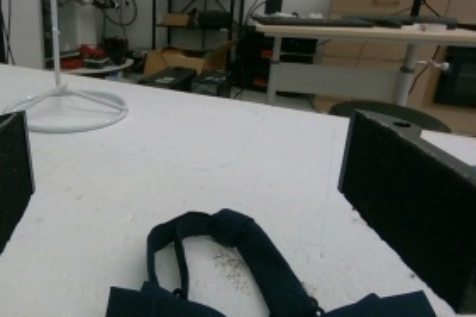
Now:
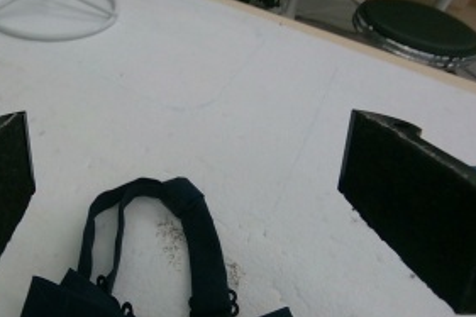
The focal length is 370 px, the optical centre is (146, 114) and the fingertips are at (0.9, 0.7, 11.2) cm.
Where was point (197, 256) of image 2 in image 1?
[263, 274]
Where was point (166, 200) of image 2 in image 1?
[217, 234]
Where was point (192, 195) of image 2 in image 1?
[242, 220]
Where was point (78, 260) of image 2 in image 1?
[148, 279]
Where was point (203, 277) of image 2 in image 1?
[277, 290]
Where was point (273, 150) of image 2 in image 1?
[302, 190]
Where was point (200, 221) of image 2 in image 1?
[258, 240]
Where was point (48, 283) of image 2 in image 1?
[127, 291]
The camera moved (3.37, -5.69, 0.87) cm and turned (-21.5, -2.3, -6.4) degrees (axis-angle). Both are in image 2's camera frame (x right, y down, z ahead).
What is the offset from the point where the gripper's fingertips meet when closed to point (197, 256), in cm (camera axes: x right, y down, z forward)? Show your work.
In image 1: (263, 274)
Lens distortion: small
Without the rotation = (263, 274) rotated by (21.5, 2.3, 6.4) degrees = (259, 139)
Disparity in y = 139 − 256 = -117 px
Pixels from centre = 139 − 114 = 25 px
Depth = (focal length × move down − pixels from centre × move ahead) ÷ disparity = (370 × (-5.69) − 25 × 0.87) ÷ (-117) = (-2105.3 − 21.75) ÷ (-117) = -2127.05 ÷ (-117) = 18.2 cm
Right of the camera = (x − centre x) × depth ÷ focal length = (197 − 146) × 18.2 ÷ 370 = 2.5 cm
Down from the camera = (y − centre y) × depth ÷ focal length = (256 − 114) × 18.2 ÷ 370 = 7.0 cm
From the fingertips = (right, down, depth) − fingertips = (2.5, 7.0, 18.2) − (0.9, 0.7, 11.2) = (1.6, 6.3, 7.0) cm
Would closing now pinch that exact spot? no
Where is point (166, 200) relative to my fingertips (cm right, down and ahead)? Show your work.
In image 1: (217, 234)
Lens distortion: small
Without the rotation = (217, 234) rotated by (21.5, 2.3, 6.4) degrees = (223, 99)
Disparity in y = 99 − 200 = -101 px
Pixels from centre = 99 − 114 = -15 px
Depth = (focal length × move down − pixels from centre × move ahead) ÷ disparity = (370 × (-5.69) − (-15) × 0.87) ÷ (-101) = (-2105.3 − (-13.05)) ÷ (-101) = -2092.25 ÷ (-101) = 20.7 cm
Right of the camera = (x − centre x) × depth ÷ focal length = (166 − 146) × 20.7 ÷ 370 = 1.1 cm
Down from the camera = (y − centre y) × depth ÷ focal length = (200 − 114) × 20.7 ÷ 370 = 4.8 cm
From the fingertips = (right, down, depth) − fingertips = (1.1, 4.8, 20.7) − (0.9, 0.7, 11.2) = (0.2, 4.1, 9.5) cm
Would closing now pinch that exact spot? no
